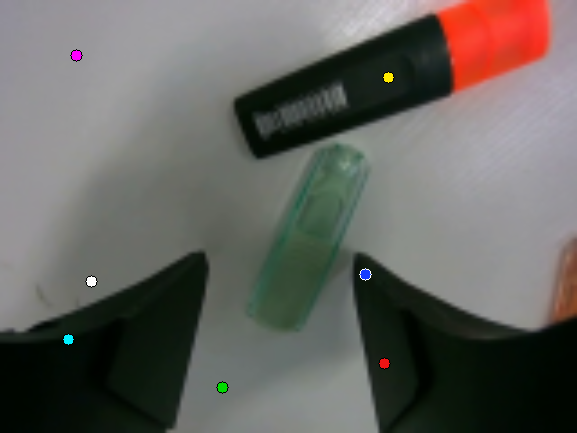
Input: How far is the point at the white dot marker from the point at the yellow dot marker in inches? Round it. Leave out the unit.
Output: 6
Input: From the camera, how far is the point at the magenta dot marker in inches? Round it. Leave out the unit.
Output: 5
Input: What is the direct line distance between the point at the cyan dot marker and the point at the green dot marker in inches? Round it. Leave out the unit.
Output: 6
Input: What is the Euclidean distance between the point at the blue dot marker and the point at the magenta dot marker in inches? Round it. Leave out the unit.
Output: 5
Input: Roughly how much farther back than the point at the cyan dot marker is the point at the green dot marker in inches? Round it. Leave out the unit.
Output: 5
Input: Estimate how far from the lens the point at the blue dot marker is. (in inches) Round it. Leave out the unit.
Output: 5
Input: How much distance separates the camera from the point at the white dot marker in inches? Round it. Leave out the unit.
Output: 6
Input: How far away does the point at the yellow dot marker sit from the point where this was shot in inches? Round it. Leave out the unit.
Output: 5
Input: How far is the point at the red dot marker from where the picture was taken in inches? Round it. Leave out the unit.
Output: 4
